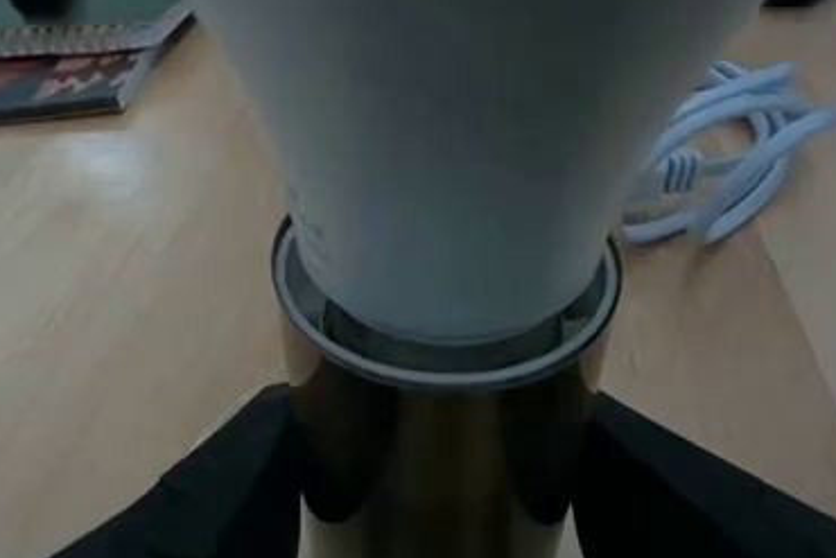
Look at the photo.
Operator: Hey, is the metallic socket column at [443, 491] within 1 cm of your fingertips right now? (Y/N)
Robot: N
